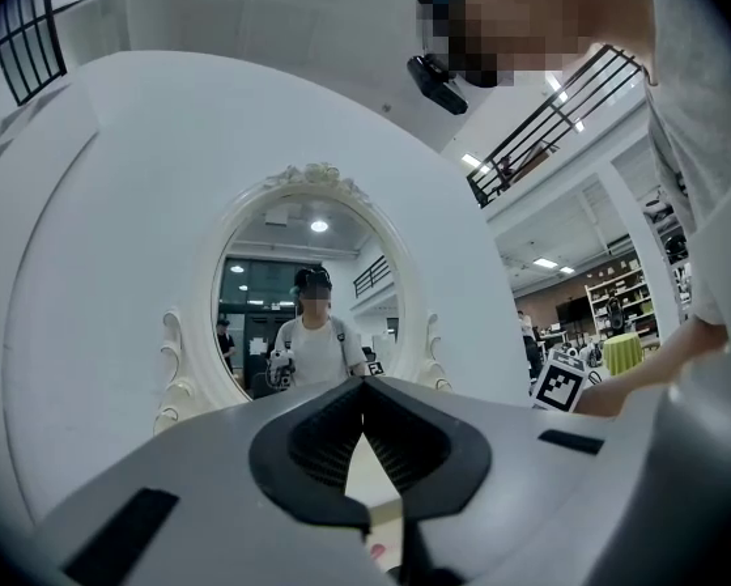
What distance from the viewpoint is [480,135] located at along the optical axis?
326.6 cm

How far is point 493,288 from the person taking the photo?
2.486 feet

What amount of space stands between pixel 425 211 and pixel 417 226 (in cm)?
11.4

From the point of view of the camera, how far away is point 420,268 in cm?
57.5

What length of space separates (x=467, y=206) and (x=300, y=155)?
2.733ft

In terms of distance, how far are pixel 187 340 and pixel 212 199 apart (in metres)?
0.320

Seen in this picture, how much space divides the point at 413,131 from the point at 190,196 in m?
4.766

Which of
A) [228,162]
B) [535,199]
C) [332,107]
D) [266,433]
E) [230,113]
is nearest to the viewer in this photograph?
[266,433]

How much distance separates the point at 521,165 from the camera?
222.1 centimetres

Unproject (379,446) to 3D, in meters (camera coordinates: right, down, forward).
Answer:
(0.008, 0.080, 0.089)

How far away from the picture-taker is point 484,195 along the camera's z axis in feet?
9.508

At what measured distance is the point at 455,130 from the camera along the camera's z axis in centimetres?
327.5

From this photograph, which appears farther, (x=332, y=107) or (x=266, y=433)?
(x=332, y=107)

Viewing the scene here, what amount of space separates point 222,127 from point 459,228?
38.37 inches

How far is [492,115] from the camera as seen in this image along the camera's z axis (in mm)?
2758

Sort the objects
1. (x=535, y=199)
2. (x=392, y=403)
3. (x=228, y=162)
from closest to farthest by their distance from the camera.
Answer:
(x=392, y=403), (x=228, y=162), (x=535, y=199)

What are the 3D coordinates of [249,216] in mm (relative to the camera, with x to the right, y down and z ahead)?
(-275, -178, 402)

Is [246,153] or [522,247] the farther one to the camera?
[522,247]

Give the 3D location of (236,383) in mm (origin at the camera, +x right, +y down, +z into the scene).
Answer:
(-241, 175, 316)

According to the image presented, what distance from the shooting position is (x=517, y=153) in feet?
7.902

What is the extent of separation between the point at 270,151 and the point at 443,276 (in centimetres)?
67.2

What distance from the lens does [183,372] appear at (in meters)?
0.259
